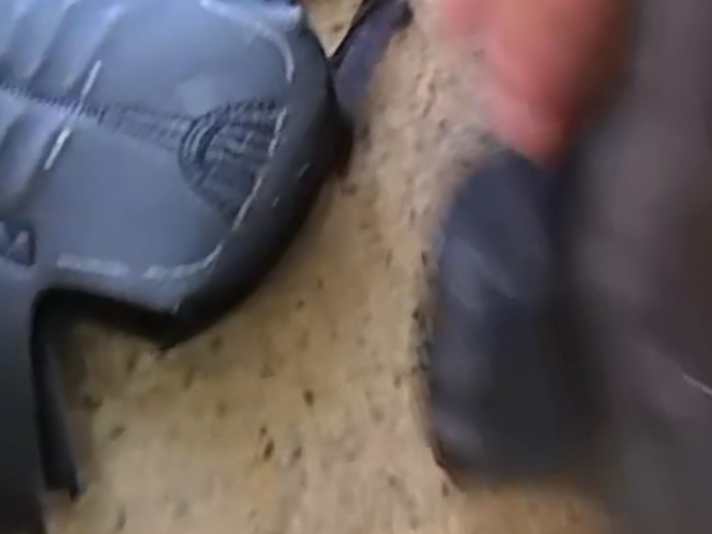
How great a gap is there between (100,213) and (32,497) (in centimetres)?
7.2

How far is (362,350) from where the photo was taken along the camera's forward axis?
24.6 cm

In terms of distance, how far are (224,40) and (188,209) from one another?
0.05 meters

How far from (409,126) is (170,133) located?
6.6cm

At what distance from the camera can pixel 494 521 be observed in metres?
0.23

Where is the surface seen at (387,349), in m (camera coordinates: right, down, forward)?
(0.008, 0.021, 0.246)

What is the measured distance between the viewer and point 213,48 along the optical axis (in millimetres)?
249

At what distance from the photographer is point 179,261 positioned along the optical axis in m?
0.23

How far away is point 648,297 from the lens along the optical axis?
0.18 meters

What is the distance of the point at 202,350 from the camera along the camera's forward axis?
24.7cm

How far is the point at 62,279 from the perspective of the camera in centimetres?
23.0

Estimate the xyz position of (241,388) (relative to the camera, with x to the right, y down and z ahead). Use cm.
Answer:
(-2.9, 3.1, 24.3)

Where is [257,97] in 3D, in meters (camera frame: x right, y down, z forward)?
(-0.025, -0.042, 0.243)

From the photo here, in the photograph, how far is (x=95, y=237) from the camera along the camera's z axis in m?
0.23

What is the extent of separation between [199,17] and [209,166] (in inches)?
1.70

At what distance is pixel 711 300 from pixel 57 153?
158 mm

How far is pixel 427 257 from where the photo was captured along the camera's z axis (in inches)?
10.04

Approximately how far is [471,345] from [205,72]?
96 millimetres
